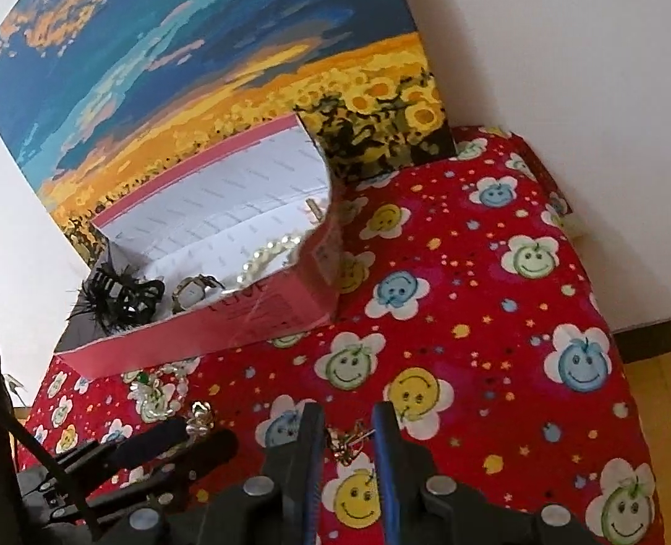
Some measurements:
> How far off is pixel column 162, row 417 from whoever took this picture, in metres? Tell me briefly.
Pixel column 162, row 417 has a depth from the camera of 0.238m.
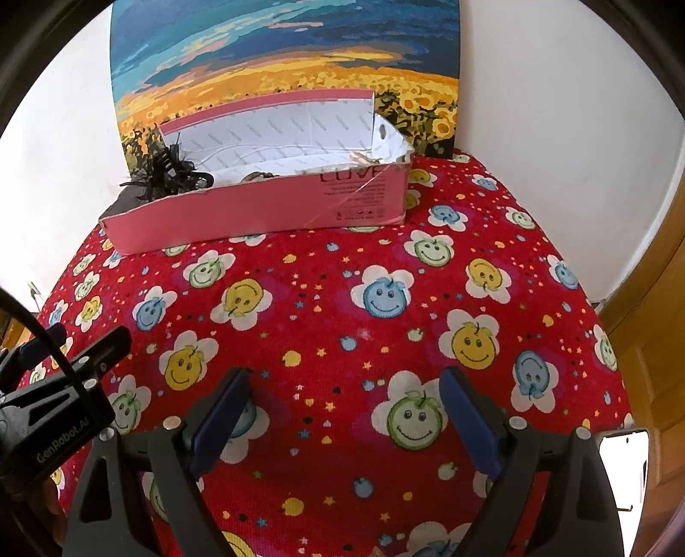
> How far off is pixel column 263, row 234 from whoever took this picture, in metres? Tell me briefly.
Pixel column 263, row 234 has a depth from the camera of 0.194m.
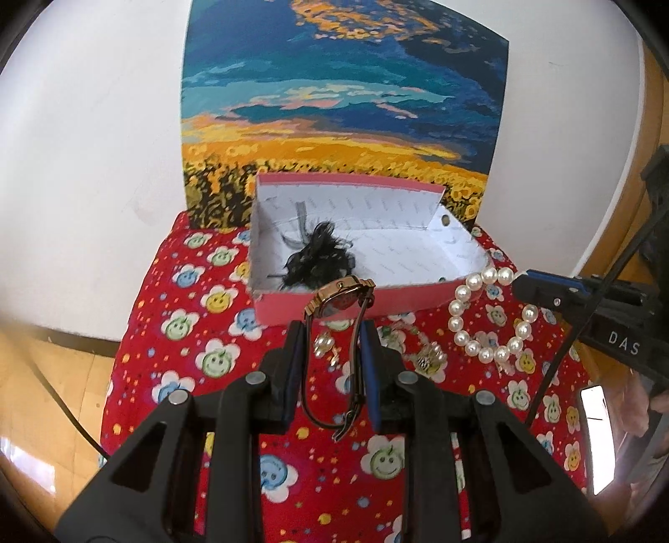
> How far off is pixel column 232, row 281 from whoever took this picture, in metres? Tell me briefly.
Pixel column 232, row 281 has a depth from the camera of 0.276m.
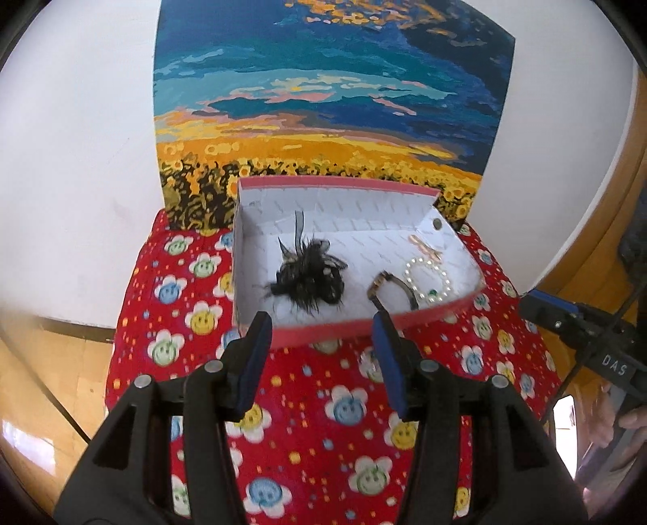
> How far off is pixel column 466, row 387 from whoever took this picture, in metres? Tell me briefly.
Pixel column 466, row 387 has a depth from the camera of 0.066m.
